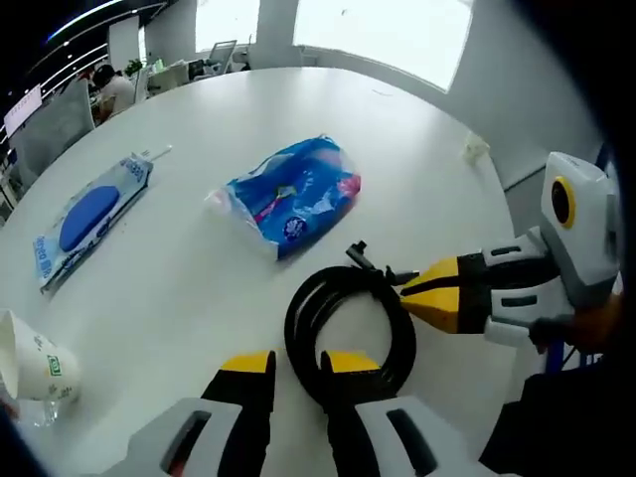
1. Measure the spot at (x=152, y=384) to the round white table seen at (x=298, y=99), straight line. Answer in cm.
53.1 cm.
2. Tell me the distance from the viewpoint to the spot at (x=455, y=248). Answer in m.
0.205 m.
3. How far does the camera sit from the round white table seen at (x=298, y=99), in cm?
38.1 cm.
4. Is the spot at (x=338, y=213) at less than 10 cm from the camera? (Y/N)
N.
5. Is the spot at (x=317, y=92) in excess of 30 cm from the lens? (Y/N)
Y.
